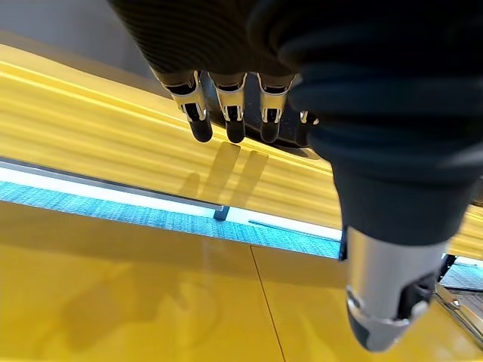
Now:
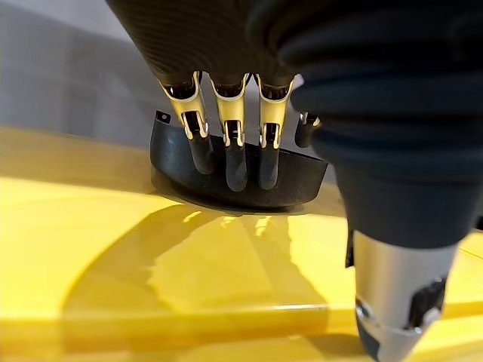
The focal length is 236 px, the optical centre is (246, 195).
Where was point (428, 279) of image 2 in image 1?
on the gripper
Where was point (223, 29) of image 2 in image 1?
on the gripper
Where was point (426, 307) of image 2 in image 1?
on the gripper
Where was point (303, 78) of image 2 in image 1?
on the gripper
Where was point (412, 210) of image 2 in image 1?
on the gripper
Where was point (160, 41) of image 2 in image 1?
on the gripper
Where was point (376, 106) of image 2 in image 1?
on the gripper
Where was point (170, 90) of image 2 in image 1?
on the gripper
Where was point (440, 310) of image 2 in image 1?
on the gripper
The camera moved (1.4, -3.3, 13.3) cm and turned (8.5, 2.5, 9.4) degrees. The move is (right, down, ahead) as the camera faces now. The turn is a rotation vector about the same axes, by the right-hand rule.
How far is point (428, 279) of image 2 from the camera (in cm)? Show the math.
Match in image 1: it moves with the camera, so can't triangulate
Depth by eye ≈ 6.3 cm
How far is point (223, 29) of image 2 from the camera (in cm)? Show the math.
Match in image 1: it moves with the camera, so can't triangulate
Depth by eye ≈ 6.8 cm
